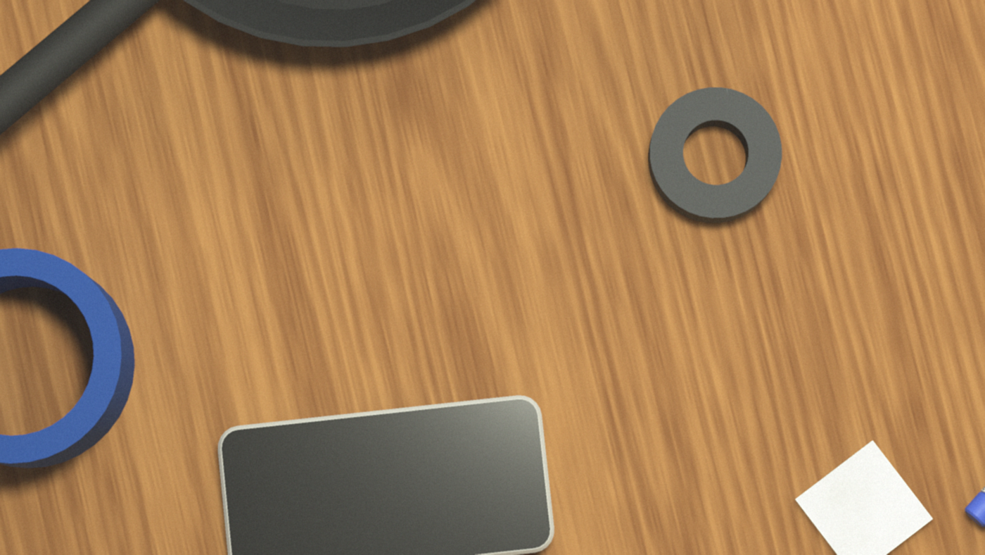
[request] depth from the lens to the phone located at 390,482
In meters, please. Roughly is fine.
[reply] Around 1.4 m
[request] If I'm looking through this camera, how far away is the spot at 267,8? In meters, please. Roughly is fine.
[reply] Around 1.4 m
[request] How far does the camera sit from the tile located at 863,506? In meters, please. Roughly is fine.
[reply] Around 1.4 m
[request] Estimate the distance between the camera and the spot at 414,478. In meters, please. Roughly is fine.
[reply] Around 1.4 m
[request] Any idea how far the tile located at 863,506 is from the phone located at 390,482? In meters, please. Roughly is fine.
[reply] Around 0.2 m
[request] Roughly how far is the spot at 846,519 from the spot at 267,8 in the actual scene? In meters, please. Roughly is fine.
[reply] Around 0.4 m
